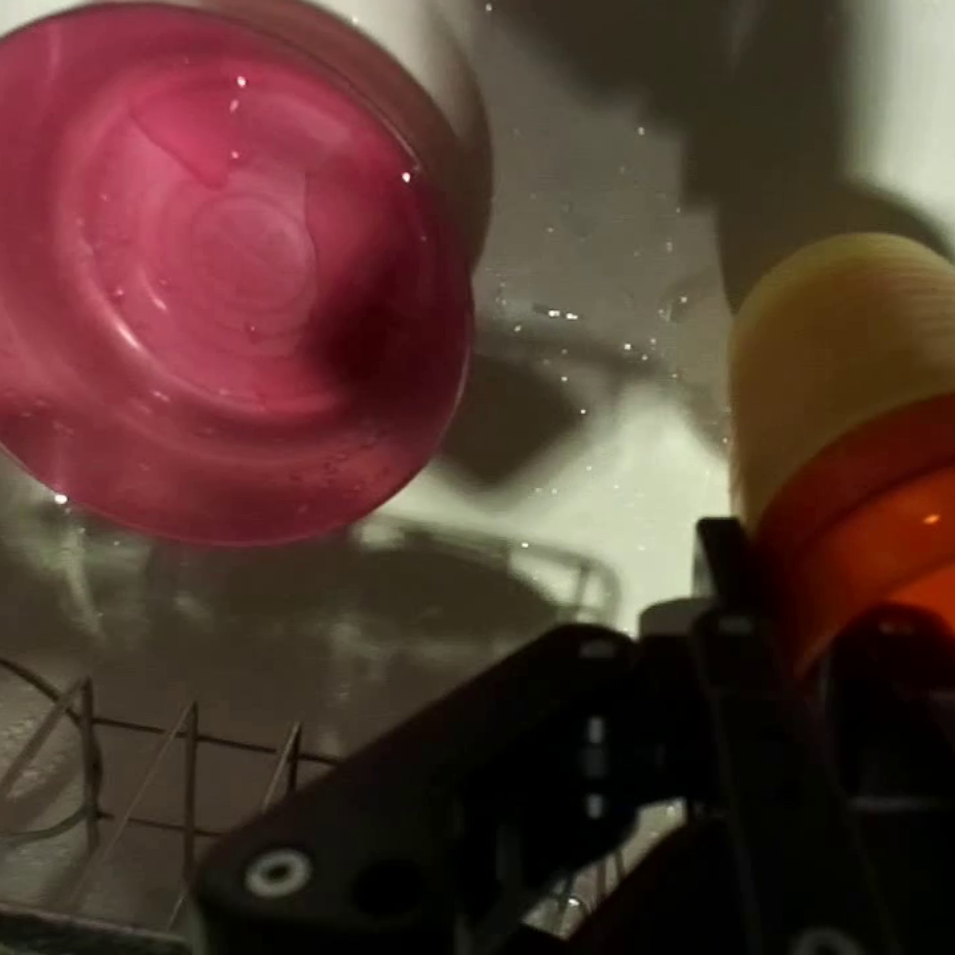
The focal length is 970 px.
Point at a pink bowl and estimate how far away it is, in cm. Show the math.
Location: (183, 263)
Endpoints: (16, 457), (354, 92)
Apparent size = sqrt((354 - 16)^2 + (457 - 92)^2) = 497 px
Physical size: about 11.5 cm
Depth = focal length * physical size / apparent size = 970 * 11.5 / 497 = 22.4 cm
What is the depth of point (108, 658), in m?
0.29
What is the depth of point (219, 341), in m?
0.26
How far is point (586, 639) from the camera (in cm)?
12.0
